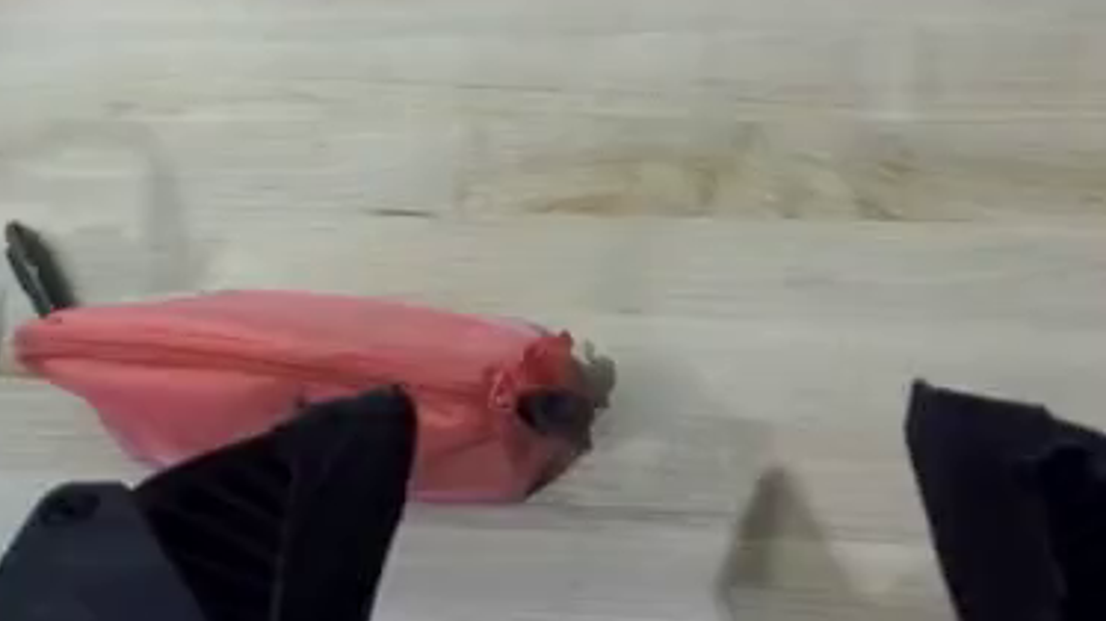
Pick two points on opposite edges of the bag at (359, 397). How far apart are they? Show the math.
Real size ≈ 24.0 cm
Edge pixels: (14, 332), (587, 440)
Apparent size = sqrt((587 - 14)^2 + (440 - 332)^2) = 583 px
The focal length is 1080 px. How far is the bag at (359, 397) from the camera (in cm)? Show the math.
Depth = focal length * real size / apparent size = 1080 * 24.0 / 583 = 44.5 cm
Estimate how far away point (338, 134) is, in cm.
53.4
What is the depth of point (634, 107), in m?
0.503
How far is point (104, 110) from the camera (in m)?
0.568
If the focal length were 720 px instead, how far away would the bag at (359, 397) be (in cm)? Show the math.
Depth = focal length * real size / apparent size = 720 * 24.0 / 583 = 29.6 cm
